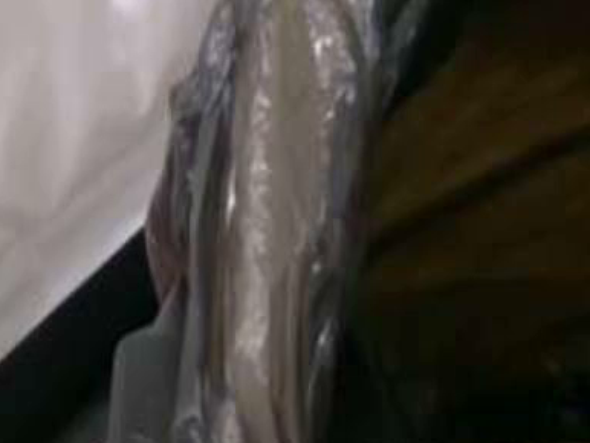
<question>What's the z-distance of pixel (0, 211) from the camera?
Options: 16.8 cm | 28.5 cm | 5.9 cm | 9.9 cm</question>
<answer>28.5 cm</answer>
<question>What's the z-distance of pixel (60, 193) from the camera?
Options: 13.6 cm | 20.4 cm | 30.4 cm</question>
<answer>30.4 cm</answer>
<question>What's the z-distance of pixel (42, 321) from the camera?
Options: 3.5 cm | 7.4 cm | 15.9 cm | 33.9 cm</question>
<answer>33.9 cm</answer>
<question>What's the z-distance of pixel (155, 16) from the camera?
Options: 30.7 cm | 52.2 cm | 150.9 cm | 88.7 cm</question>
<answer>30.7 cm</answer>
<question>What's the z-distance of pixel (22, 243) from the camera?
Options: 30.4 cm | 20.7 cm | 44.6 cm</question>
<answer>30.4 cm</answer>
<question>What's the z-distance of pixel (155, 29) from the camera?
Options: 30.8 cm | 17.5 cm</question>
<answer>30.8 cm</answer>
